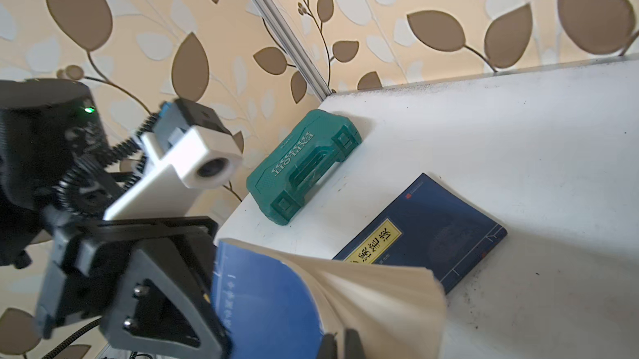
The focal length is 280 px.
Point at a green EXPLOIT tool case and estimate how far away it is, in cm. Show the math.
Location: (323, 139)
Edge pixels: (260, 208), (343, 116)
Apparent size = sqrt((343 - 260)**2 + (208 - 116)**2) = 124 px
Real size ~ 24.4 cm
Distance from the camera = focal length * real size / apparent size = 280 * 24.4 / 124 = 55.1 cm
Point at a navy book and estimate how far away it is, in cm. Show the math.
Location: (430, 232)
Edge pixels: (384, 209), (458, 282)
Apparent size = sqrt((458 - 384)**2 + (282 - 209)**2) = 104 px
Real size ~ 13.5 cm
Distance from the camera = focal length * real size / apparent size = 280 * 13.5 / 104 = 36.3 cm
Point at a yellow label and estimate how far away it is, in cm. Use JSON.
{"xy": [386, 233], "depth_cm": 37.7}
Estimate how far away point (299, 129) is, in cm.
66.7
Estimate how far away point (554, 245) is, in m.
0.267
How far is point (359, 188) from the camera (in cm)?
49.4
